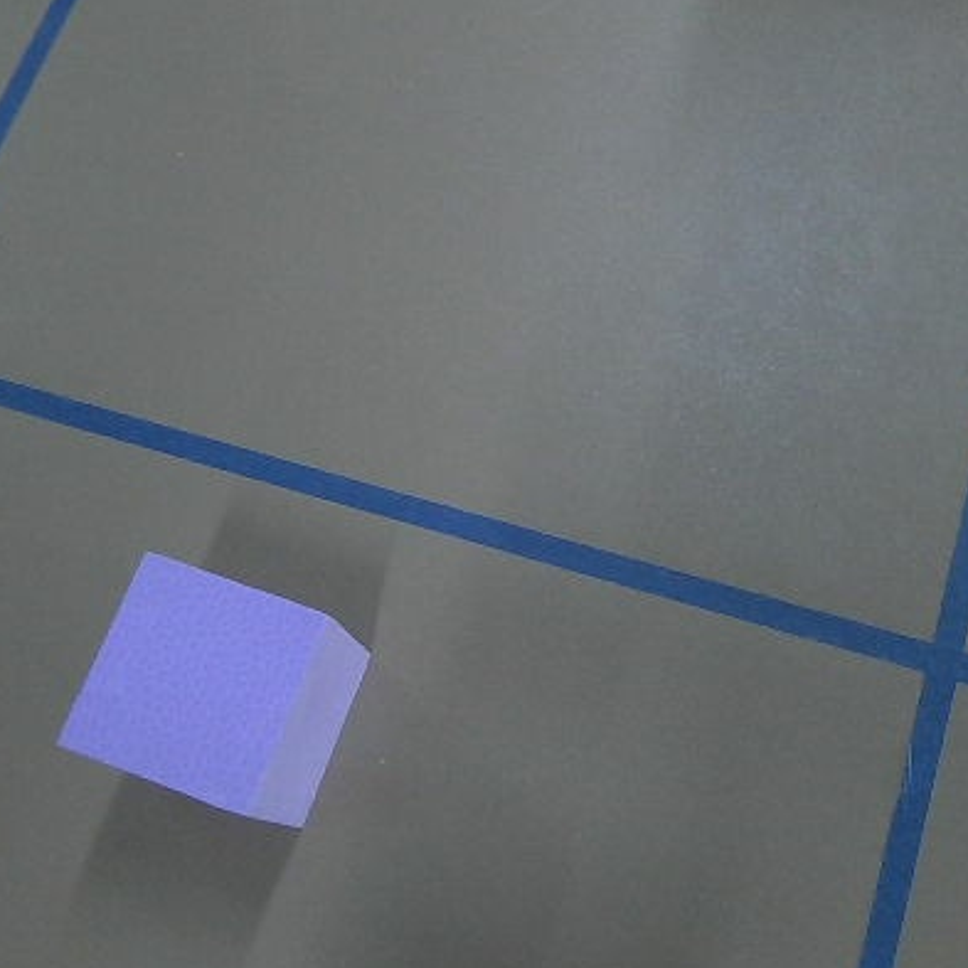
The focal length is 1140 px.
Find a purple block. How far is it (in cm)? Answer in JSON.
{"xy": [215, 688], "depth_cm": 32.5}
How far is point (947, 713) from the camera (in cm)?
36.7
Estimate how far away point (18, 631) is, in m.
0.399
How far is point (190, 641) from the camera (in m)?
0.330
